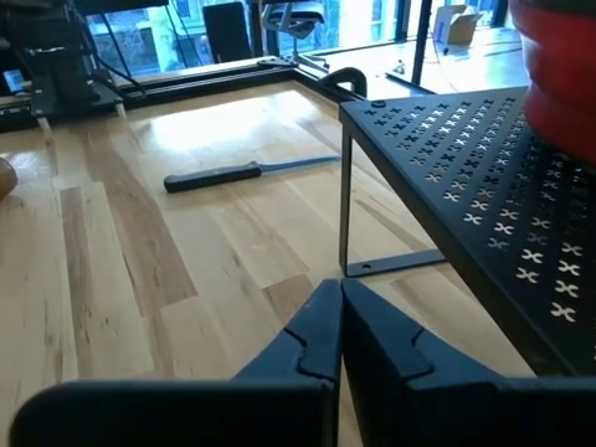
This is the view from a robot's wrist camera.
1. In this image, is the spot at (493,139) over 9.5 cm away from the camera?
yes
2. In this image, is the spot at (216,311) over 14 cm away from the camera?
yes
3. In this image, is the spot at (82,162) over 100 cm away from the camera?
no
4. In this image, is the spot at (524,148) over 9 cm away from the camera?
yes
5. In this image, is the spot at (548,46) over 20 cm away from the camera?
no
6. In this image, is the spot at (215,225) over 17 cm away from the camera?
yes
